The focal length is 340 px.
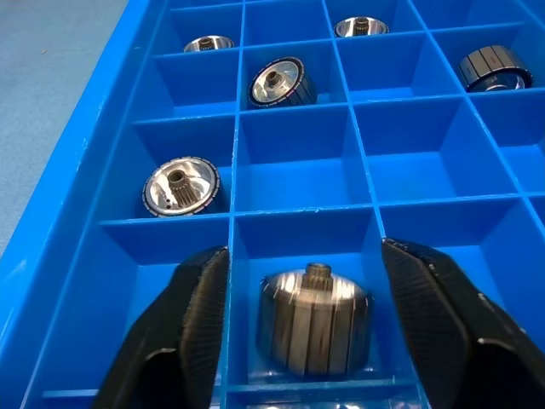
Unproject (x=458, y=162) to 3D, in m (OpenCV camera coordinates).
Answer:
(0.087, -0.021, 0.155)

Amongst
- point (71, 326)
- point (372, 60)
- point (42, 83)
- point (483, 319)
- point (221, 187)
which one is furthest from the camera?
point (42, 83)

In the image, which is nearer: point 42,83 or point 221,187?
point 221,187

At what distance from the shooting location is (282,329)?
10.9cm

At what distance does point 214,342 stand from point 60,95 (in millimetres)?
246

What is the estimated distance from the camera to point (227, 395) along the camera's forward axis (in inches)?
3.75

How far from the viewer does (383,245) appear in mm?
108

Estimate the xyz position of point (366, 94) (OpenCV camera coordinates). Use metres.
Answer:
(0.058, -0.071, 0.208)

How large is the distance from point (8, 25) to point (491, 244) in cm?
42.8

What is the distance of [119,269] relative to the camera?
0.440 feet

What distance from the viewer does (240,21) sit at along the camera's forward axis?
21.8 centimetres

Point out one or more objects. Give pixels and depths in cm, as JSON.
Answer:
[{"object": "small shiny metal roller", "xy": [315, 319], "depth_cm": 10.5}]

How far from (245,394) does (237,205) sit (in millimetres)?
65

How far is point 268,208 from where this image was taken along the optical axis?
163mm

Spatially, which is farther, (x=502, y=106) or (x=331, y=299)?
(x=502, y=106)

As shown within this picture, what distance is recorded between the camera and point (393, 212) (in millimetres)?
123

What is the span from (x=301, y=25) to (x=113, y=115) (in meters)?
0.144

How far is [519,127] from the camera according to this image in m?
0.163
